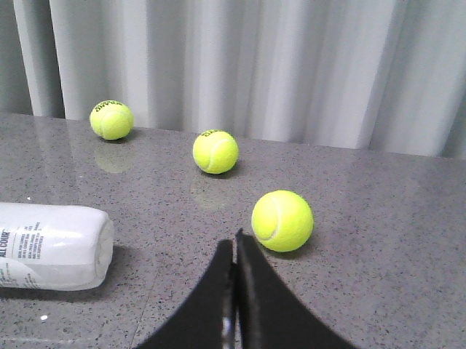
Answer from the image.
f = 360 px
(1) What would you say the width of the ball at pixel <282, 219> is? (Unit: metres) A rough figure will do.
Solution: 0.07 metres.
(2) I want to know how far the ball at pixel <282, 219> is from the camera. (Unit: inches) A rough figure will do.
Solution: 15 inches.
